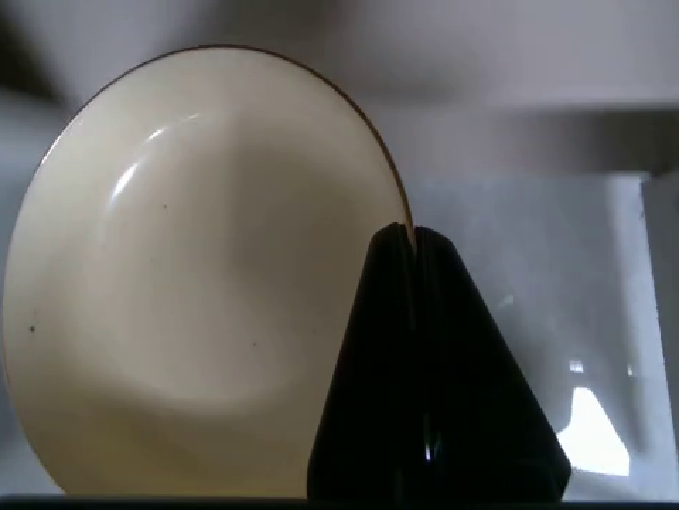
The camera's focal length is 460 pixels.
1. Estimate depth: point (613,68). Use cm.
20.2 centimeters
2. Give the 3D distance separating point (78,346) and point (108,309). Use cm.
1.6 centimeters
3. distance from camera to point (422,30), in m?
0.227 meters
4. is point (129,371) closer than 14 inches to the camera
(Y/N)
Y
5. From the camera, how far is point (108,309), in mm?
181 millimeters
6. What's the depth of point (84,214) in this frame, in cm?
18.0 centimeters
